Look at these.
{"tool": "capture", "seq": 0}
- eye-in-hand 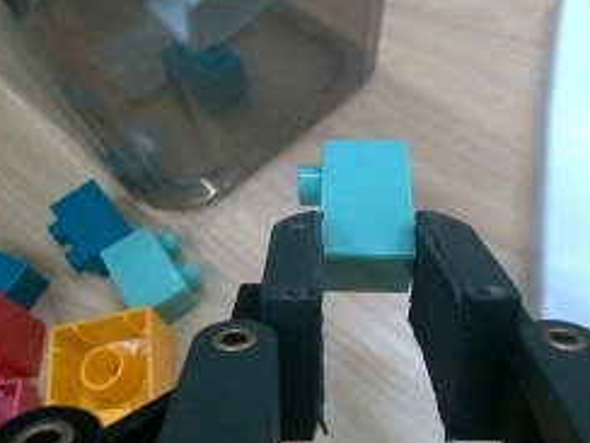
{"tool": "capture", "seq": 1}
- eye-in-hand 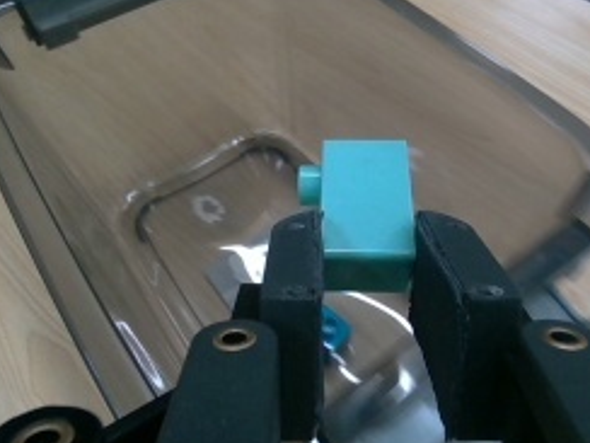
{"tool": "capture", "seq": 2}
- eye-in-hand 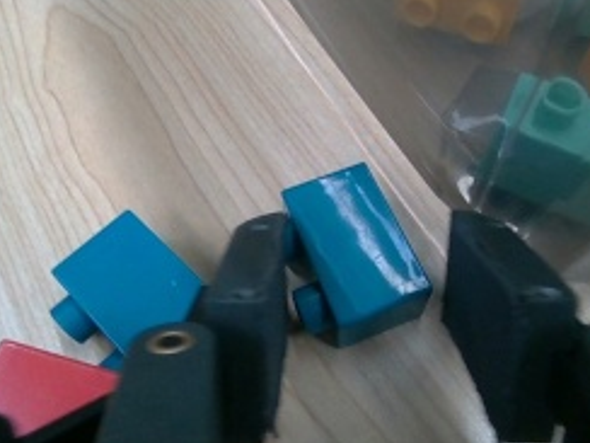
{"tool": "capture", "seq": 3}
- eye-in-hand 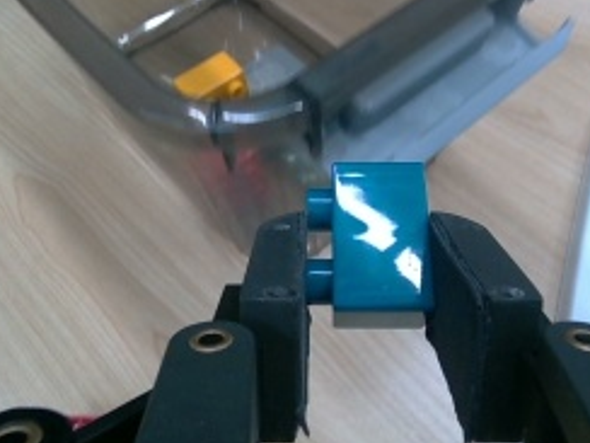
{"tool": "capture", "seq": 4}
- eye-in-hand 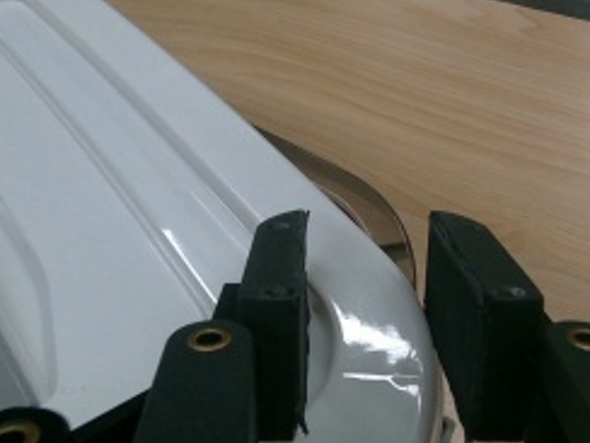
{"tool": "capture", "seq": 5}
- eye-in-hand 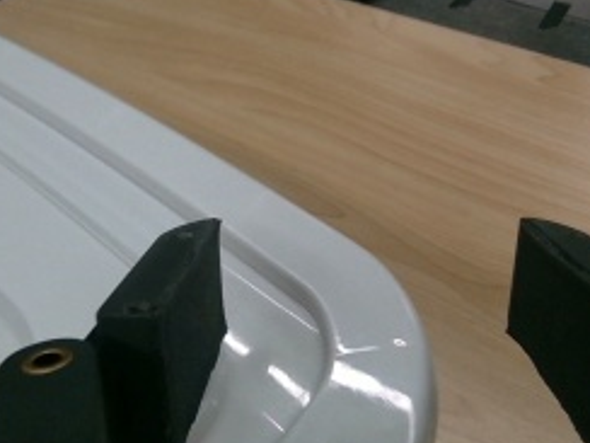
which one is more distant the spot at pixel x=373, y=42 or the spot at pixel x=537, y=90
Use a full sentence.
Of the spot at pixel x=373, y=42 and the spot at pixel x=537, y=90, the one sitting further away is the spot at pixel x=373, y=42.
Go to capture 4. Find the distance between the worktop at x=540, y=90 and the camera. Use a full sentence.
The distance from the camera to the worktop at x=540, y=90 comes out to 31.6cm.
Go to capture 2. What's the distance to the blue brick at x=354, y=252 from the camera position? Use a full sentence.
The blue brick at x=354, y=252 has a depth from the camera of 9.7cm.
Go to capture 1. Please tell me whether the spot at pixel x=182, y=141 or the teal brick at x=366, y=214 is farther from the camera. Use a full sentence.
Of the spot at pixel x=182, y=141 and the teal brick at x=366, y=214, the one with the larger depth is the spot at pixel x=182, y=141.
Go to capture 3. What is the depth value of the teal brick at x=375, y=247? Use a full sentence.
From the lens, the teal brick at x=375, y=247 is about 9.6cm away.
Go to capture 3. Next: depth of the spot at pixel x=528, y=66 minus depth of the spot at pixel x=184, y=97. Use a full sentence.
The camera's distance to the spot at pixel x=528, y=66 is greater than its distance to the spot at pixel x=184, y=97 by 2.1cm.
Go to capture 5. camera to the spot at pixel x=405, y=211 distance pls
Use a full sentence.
The distance between the lens and the spot at pixel x=405, y=211 is 28.8cm.
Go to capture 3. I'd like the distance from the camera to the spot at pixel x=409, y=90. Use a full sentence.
The spot at pixel x=409, y=90 appears at a camera distance of 15.6cm.
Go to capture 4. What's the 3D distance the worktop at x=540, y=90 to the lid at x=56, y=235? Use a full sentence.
The estimated distance from the lid at x=56, y=235 to the worktop at x=540, y=90 is 28.8cm.
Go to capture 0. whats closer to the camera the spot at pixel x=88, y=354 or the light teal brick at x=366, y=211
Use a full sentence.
Comparing how far the spot at pixel x=88, y=354 and the light teal brick at x=366, y=211 are from the camera, the nearer is the light teal brick at x=366, y=211.
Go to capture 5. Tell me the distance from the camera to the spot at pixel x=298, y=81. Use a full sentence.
Seen from the camera, the spot at pixel x=298, y=81 lies at a depth of 36.7cm.
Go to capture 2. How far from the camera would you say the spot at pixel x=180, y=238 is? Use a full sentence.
The z-distance from the camera to the spot at pixel x=180, y=238 is 12.2cm.
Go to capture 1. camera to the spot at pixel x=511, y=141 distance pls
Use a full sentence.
The spot at pixel x=511, y=141 is at a depth of 19.9cm.
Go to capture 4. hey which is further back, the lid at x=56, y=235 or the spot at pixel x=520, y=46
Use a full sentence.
Comparing the lid at x=56, y=235 with the spot at pixel x=520, y=46, the object at greater depth is the spot at pixel x=520, y=46.
